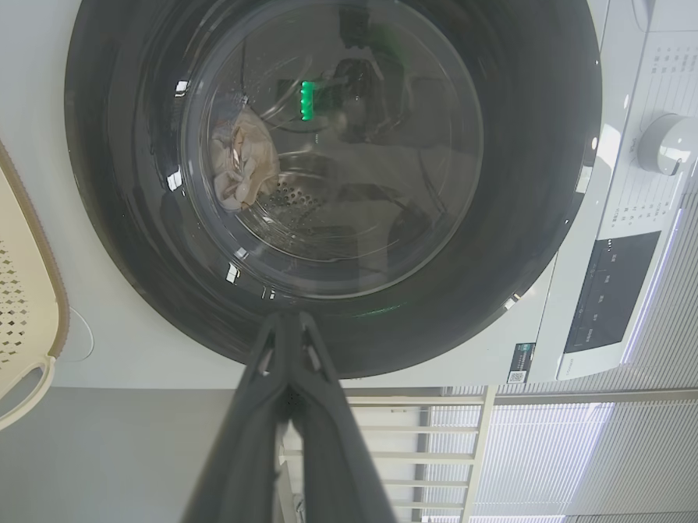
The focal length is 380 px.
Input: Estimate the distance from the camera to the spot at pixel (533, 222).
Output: Approx. 15.6 inches.
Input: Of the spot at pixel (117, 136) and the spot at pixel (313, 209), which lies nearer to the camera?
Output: The spot at pixel (117, 136).
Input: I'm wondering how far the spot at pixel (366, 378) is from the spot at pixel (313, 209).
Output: Approx. 8.9 inches.
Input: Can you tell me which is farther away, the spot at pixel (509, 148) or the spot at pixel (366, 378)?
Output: The spot at pixel (366, 378).
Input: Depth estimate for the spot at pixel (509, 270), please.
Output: Approx. 16.3 inches.
